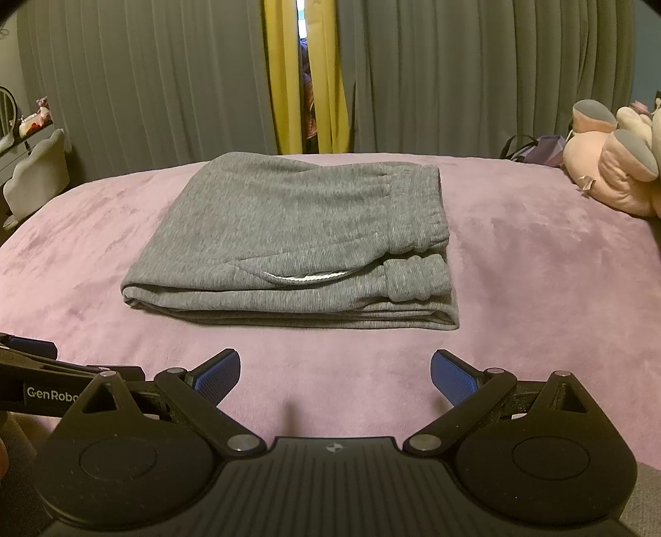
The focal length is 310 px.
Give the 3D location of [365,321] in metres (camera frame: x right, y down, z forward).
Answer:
(0.025, 0.033, 0.254)

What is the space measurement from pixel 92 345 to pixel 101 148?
1560 mm

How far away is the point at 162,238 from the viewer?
28.5cm

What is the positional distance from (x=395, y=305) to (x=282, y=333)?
9.6 centimetres

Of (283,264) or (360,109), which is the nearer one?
(283,264)

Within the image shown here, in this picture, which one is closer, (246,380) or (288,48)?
(246,380)

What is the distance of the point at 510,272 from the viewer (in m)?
0.292

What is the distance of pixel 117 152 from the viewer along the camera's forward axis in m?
1.195

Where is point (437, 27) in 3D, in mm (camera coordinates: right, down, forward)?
(372, -933, 796)

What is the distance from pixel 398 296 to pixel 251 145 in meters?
1.201

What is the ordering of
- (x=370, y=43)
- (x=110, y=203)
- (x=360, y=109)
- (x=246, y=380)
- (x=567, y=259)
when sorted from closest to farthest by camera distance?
(x=246, y=380) → (x=567, y=259) → (x=110, y=203) → (x=370, y=43) → (x=360, y=109)

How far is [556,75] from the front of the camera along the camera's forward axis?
0.808 m

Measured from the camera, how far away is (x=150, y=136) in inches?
45.69

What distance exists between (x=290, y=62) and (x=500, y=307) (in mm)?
1119

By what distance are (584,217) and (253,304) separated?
0.472 m

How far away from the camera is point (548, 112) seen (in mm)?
932

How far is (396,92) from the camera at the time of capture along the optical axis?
3.289 ft

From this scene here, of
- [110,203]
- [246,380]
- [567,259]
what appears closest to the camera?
[246,380]

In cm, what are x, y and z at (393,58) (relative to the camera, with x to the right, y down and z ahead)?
(21.3, -82.8, 91.2)

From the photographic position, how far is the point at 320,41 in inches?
34.55

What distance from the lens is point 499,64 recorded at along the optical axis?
84.7 centimetres

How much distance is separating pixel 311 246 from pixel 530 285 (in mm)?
227

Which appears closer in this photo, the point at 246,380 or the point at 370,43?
the point at 246,380
